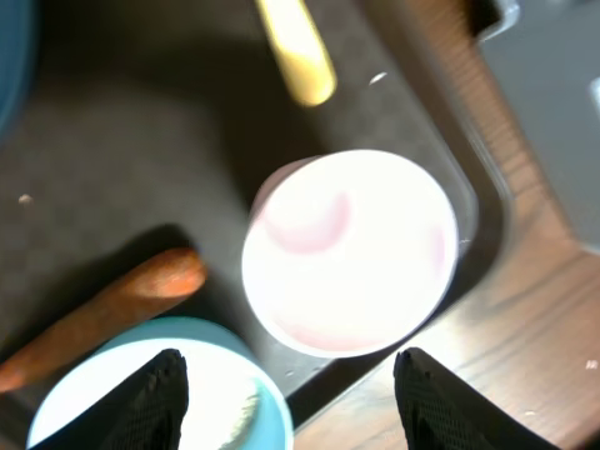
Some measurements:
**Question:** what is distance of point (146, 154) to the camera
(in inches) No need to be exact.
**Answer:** ~8 inches.

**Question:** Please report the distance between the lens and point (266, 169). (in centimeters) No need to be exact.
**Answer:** ~21 centimeters.

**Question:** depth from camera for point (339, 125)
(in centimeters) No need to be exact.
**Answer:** ~22 centimeters.

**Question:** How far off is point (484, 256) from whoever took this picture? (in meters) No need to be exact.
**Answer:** ~0.24 meters.

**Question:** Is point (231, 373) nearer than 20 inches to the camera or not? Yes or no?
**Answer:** Yes.

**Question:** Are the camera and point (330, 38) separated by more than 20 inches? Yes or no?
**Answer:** No.

